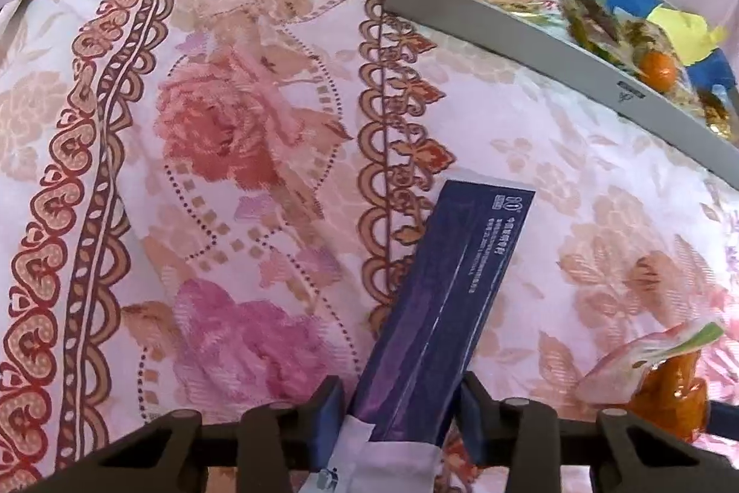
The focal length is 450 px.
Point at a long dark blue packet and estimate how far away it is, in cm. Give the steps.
Location: (417, 363)
Opposite edges: (397, 295), (482, 326)
Size in pixels = √((482 - 397)² + (326 - 295)²) = 90 px
Actual size ≈ 3.1 cm
Distance = focal length · actual size / size in pixels = 450 · 3.1 / 90 = 15.5 cm
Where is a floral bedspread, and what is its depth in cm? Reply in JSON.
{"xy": [179, 175], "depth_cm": 18.4}
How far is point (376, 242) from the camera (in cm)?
20.1
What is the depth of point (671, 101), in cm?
29.3
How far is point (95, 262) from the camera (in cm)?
16.1
